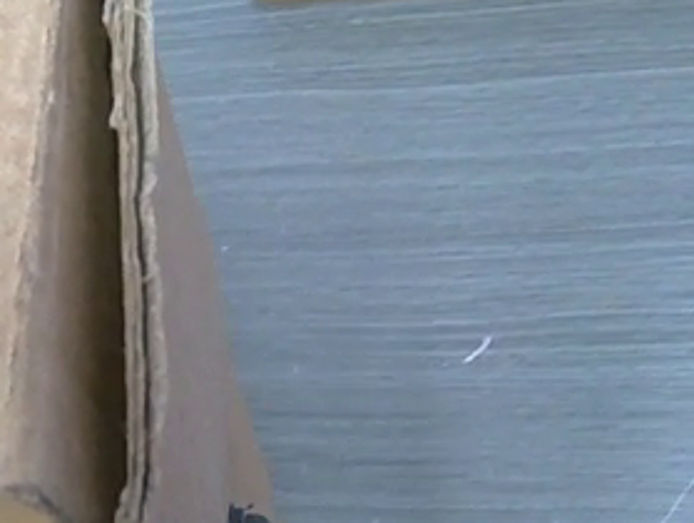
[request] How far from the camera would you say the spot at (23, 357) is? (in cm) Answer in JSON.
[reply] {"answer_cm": 5.9}
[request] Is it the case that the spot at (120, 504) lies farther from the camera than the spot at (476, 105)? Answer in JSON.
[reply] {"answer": false}
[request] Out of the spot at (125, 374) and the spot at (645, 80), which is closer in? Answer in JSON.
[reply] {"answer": "spot at (125, 374)"}
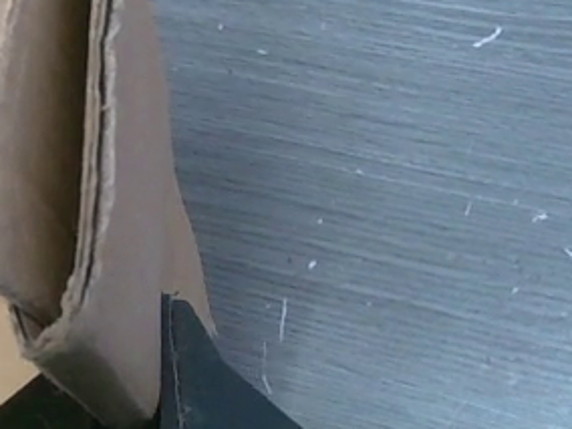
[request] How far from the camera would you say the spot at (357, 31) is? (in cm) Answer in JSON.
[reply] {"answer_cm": 33.1}
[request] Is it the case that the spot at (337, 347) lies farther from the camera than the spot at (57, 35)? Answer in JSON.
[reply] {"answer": true}
